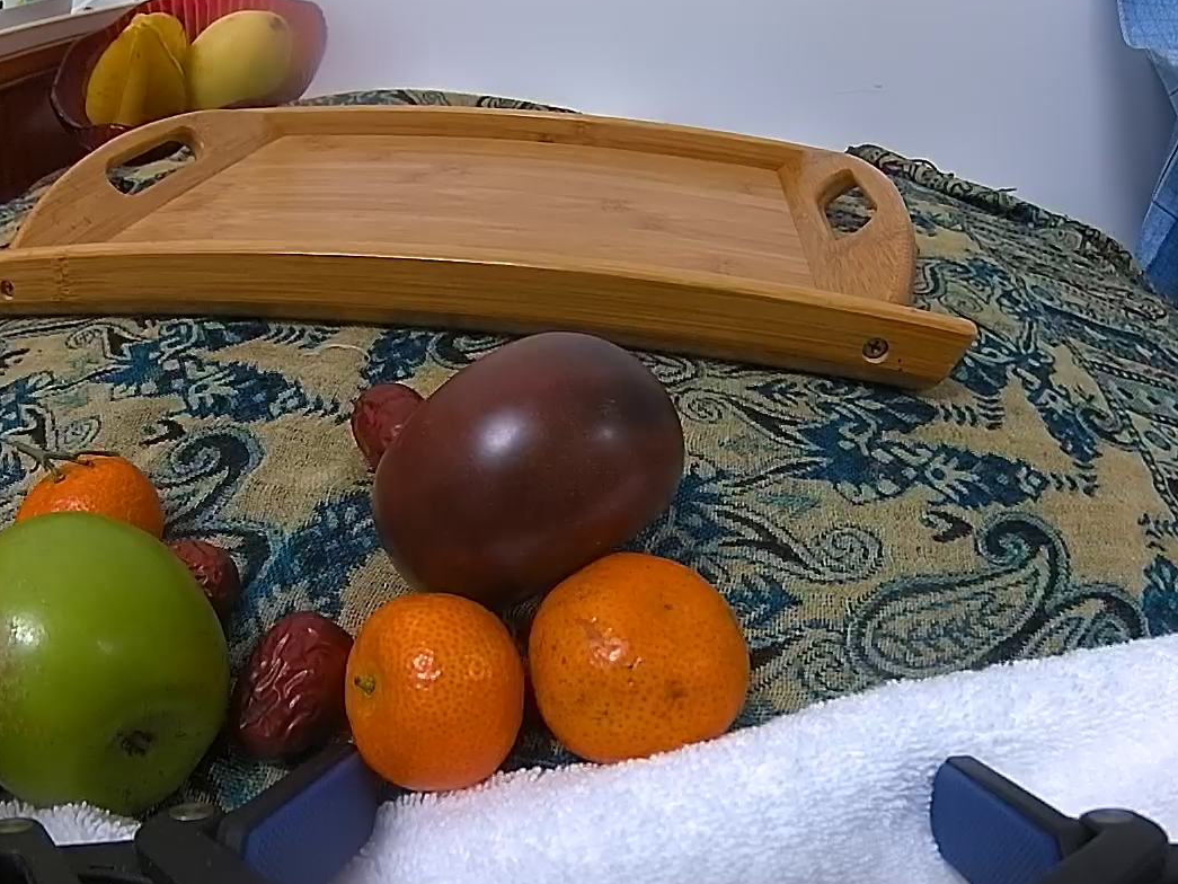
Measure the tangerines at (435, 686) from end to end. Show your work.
Physical size: about 3.5 cm
Opposite edges: (435, 594), (435, 792)
Apparent size = 792 - 594 = 198 px
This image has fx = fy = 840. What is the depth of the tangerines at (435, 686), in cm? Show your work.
Depth = focal length * physical size / apparent size = 840 * 3.5 / 198 = 14.8 cm
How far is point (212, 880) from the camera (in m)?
0.071
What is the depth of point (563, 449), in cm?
14.9
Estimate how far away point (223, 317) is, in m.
0.258
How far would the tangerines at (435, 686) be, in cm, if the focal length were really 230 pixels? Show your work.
Depth = focal length * physical size / apparent size = 230 * 3.5 / 198 = 4.1 cm
